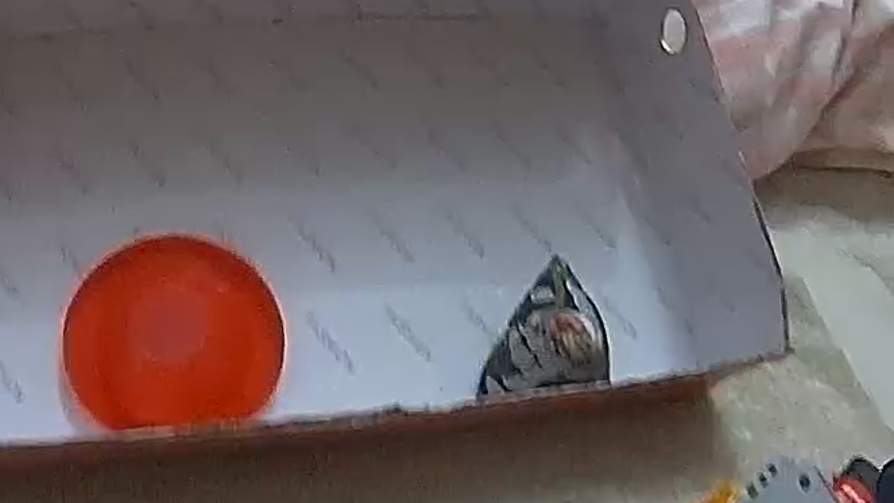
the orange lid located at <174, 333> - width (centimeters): 7.1
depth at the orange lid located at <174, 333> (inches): 9.5
